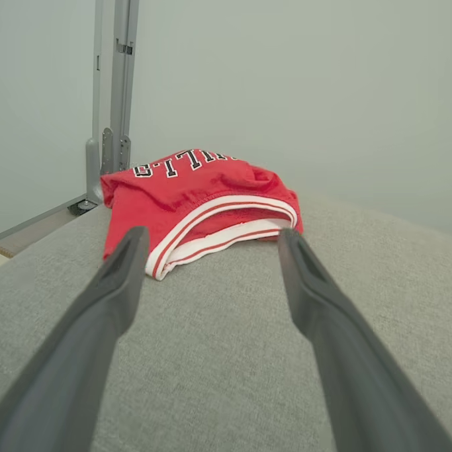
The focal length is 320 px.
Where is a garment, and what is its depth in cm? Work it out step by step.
Location: (211, 202)
Endpoints: (107, 235), (280, 181)
Apparent size = √((280 − 107)² + (235 − 181)²) = 181 px
Real size ≈ 19.9 cm
Depth = focal length × real size ÷ apparent size = 320 × 19.9 ÷ 181 = 35.2 cm
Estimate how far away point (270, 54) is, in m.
0.764
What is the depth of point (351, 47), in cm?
69.7
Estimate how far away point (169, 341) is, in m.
0.247
